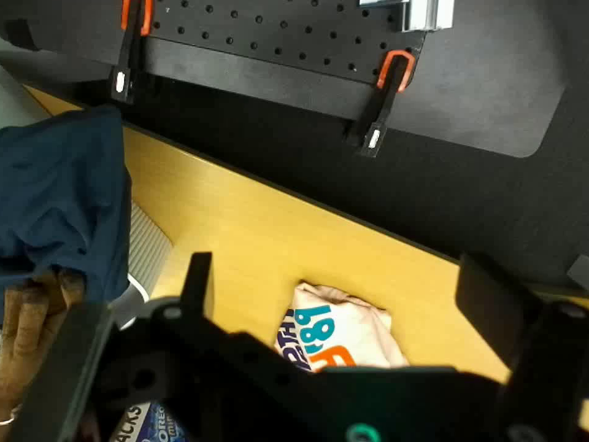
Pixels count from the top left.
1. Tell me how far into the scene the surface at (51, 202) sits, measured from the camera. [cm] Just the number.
42.1
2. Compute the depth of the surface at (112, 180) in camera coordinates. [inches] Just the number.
17.5
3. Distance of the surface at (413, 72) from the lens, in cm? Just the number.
50.7
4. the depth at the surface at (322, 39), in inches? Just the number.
19.7
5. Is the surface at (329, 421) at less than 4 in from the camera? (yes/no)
Yes.
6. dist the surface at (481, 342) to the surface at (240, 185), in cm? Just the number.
41.9
